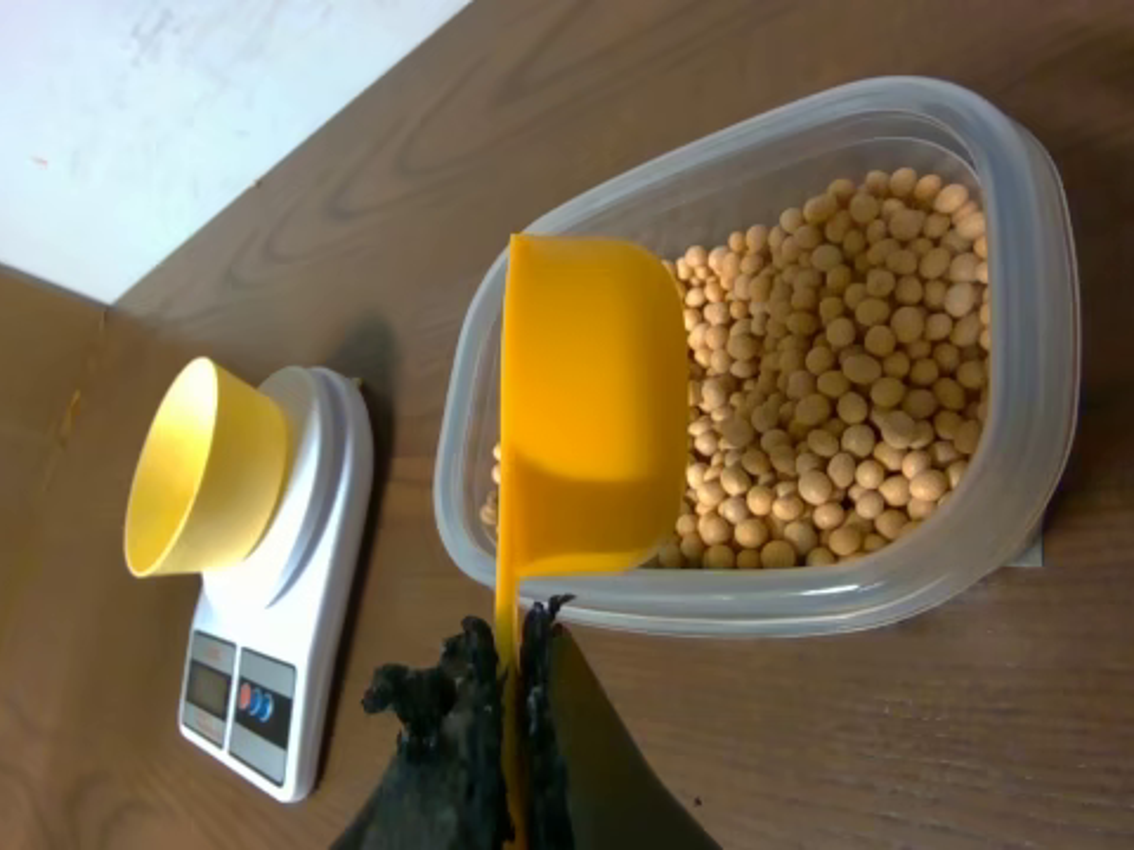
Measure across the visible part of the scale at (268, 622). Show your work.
Physical size ≈ 21.2 cm
Edge pixels: (240, 773), (316, 370)
Apparent size = √((316 - 240)² + (773 - 370)²) = 410 px
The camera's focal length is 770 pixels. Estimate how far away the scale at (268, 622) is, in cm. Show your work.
Depth = focal length · physical size / apparent size = 770 · 21.2 / 410 = 39.8 cm
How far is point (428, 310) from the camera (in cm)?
41.7
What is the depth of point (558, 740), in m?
0.07
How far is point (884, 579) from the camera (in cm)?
13.2
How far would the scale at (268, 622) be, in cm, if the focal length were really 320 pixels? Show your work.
Depth = focal length · physical size / apparent size = 320 · 21.2 / 410 = 16.5 cm
